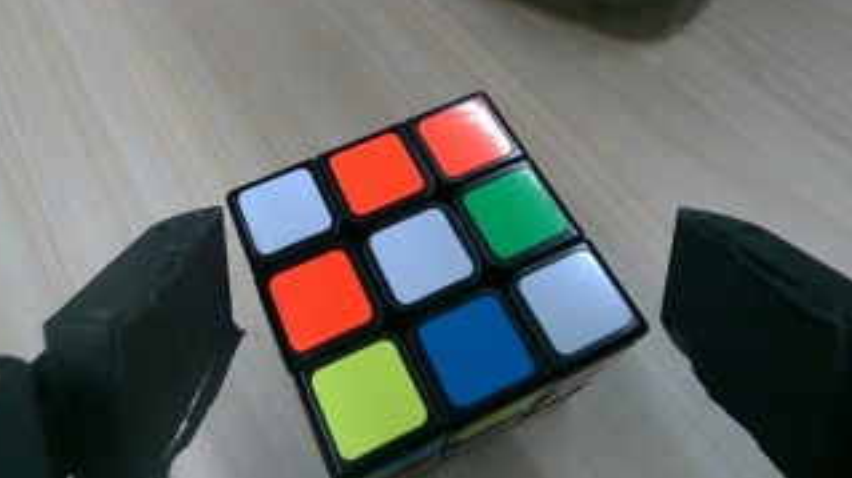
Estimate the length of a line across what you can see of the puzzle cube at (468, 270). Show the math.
True span ≈ 5.5 cm
Edges: (278, 349), (579, 225)
Span in the image = sqrt((579 - 278)^2 + (349 - 225)^2) = 326 px
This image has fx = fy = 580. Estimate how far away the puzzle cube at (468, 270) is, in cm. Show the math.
Depth = focal length * true span / span in the image = 580 * 5.5 / 326 = 9.8 cm
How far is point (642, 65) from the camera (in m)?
0.192
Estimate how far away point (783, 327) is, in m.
0.069
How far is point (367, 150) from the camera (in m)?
0.111
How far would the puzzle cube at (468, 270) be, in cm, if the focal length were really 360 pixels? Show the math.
Depth = focal length * true span / span in the image = 360 * 5.5 / 326 = 6.1 cm
